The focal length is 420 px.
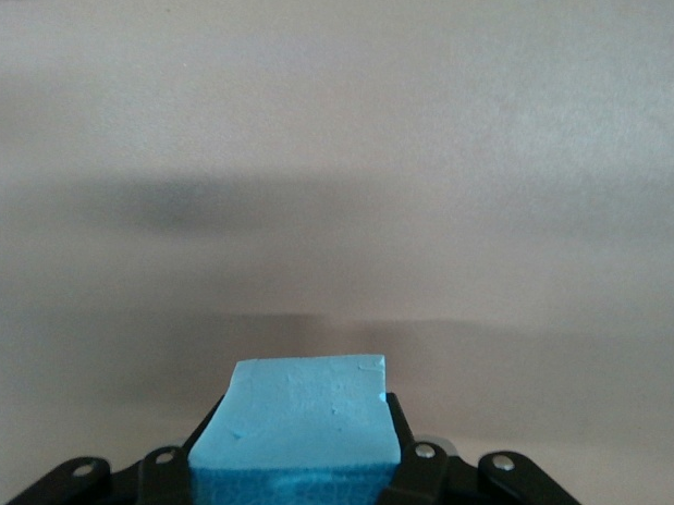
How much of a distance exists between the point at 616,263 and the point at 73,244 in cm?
29.1

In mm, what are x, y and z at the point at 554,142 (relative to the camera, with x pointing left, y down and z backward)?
(-102, -52, -197)

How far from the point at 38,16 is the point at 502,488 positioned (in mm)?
288

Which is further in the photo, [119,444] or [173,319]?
[119,444]

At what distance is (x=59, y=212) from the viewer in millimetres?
238

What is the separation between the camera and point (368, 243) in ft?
0.715

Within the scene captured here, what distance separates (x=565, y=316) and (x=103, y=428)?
0.924 feet

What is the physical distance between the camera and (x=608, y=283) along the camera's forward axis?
206 millimetres

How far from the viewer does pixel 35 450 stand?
0.277 m

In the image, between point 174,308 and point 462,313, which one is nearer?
point 462,313

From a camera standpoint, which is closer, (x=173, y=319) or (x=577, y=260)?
(x=577, y=260)

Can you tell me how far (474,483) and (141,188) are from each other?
0.687 ft

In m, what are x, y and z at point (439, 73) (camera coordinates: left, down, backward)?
(-0.048, -0.084, -0.197)

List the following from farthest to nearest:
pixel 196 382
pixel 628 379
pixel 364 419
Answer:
pixel 196 382
pixel 628 379
pixel 364 419

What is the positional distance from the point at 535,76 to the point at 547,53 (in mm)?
11

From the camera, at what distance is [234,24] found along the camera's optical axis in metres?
0.205

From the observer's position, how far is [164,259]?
9.27 inches

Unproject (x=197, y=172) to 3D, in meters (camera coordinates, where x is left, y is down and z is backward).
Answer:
(0.074, -0.042, -0.223)

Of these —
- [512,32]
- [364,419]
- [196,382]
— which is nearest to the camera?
[364,419]

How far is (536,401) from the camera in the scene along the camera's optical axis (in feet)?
0.730

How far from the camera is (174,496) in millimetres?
88

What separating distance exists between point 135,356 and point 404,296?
164 millimetres

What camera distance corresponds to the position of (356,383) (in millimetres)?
146
